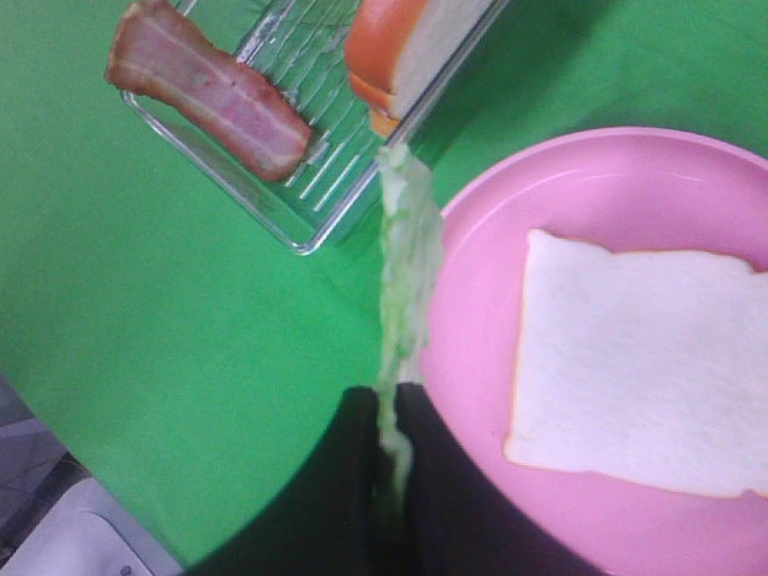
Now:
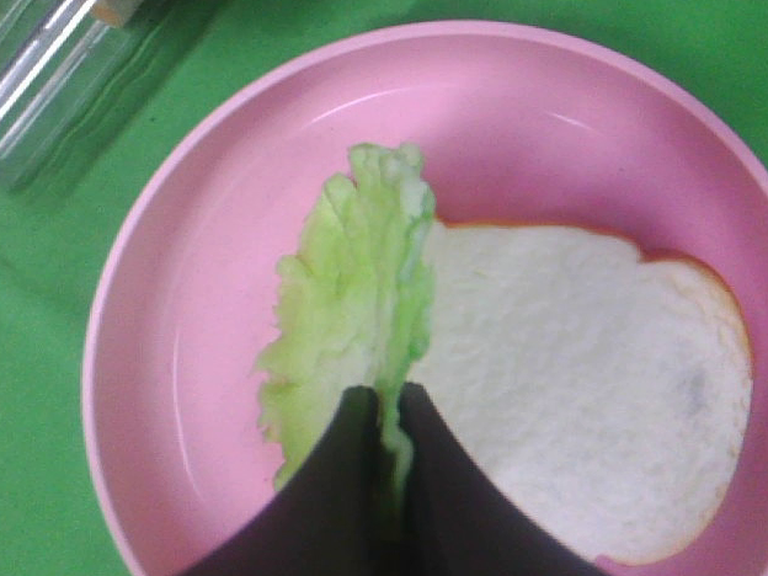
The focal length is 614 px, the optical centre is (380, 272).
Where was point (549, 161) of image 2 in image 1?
[684, 210]
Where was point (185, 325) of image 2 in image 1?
[436, 327]
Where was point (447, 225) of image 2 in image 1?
[611, 252]
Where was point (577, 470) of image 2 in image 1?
[721, 422]
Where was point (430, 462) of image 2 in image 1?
on the gripper
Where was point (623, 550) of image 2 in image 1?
[763, 486]
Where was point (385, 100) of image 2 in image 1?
[565, 178]
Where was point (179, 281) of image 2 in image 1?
[433, 298]
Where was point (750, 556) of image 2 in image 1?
out of view
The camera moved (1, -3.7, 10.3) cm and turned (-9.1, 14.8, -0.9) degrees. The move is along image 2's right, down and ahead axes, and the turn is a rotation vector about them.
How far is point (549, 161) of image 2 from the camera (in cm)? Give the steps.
In image 1: (684, 210)
Lens distortion: small
Corrected for the turn = (684, 210) rotated by (9.1, -14.8, 0.9) degrees = (512, 122)
Disparity in y = 122 − 161 = -39 px
Pixels from centre = 122 − 272 = -150 px
Depth = (focal length × move down − pixels from centre × move ahead) ÷ disparity = (614 × (-3.7) − (-150) × 10.3) ÷ (-39) = (-2271.8 − (-1545)) ÷ (-39) = -726.8 ÷ (-39) = 18.6 cm
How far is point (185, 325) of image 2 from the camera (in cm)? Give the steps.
In image 1: (436, 327)
Lens distortion: small
Corrected for the turn = (436, 327) rotated by (9.1, -14.8, 0.9) degrees = (276, 228)
Disparity in y = 228 − 325 = -97 px
Pixels from centre = 228 − 272 = -44 px
Depth = (focal length × move down − pixels from centre × move ahead) ÷ disparity = (614 × (-3.7) − (-44) × 10.3) ÷ (-97) = (-2271.8 − (-453.2)) ÷ (-97) = -1818.6 ÷ (-97) = 18.7 cm
